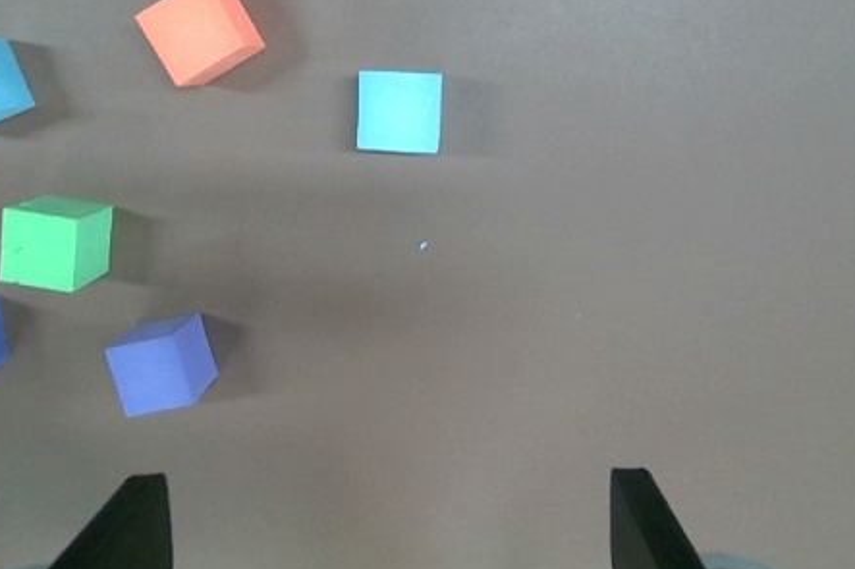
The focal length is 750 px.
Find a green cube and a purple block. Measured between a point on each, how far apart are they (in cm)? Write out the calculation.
Green cube: at (56, 238), depth: about 57.8 cm
Purple block: at (163, 367), depth: about 59.1 cm
Difference in the image plane: about 12.9 cm
Depth difference = 59.1 - 57.8 = 1.3 cm
Straight-line distance = sqrt(difference in the image plane^2 + depth difference^2) = sqrt(12.9^2 + 1.3^2) = 13.0 cm
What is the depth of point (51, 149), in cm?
62.8
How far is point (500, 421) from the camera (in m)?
0.66
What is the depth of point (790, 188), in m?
0.61
